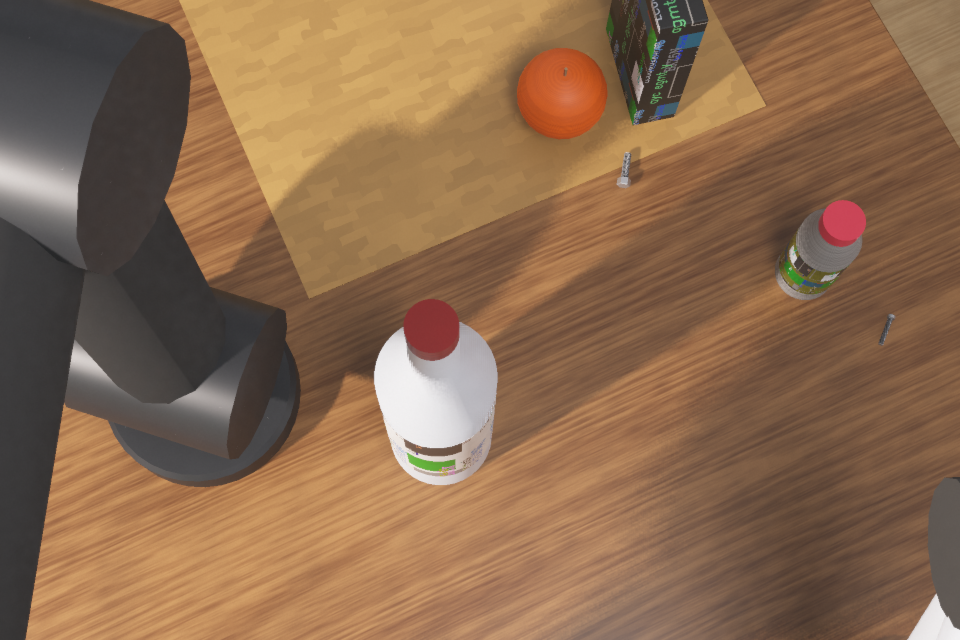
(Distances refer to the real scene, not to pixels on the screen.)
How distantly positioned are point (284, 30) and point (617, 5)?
0.273 meters

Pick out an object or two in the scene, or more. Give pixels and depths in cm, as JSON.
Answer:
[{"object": "bolt", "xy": [625, 172], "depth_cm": 105.3}, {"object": "bottle", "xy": [821, 250], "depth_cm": 94.7}]

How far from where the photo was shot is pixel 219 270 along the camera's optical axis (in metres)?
1.035

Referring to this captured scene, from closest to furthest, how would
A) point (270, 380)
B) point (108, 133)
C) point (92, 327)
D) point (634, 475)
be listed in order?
point (108, 133)
point (92, 327)
point (270, 380)
point (634, 475)

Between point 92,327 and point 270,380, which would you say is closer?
point 92,327

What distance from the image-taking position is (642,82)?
1.005m

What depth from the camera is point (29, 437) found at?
537 mm

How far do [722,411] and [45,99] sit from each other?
0.634 meters

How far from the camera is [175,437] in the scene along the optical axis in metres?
0.876

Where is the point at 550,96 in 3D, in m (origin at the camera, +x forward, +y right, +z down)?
(1.012, 0.053, -0.169)

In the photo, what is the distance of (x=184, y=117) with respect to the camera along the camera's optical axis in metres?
0.594

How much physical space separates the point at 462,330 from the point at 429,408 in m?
0.053

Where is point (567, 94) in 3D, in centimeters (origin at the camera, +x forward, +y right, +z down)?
(101.0, 6.6, -17.1)

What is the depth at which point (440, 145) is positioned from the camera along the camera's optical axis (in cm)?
106.5

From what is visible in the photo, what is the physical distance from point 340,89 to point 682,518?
1.423ft

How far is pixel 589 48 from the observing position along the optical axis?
1.090 meters

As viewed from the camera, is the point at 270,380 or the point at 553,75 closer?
the point at 270,380

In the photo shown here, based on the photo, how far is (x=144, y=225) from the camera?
58.5cm
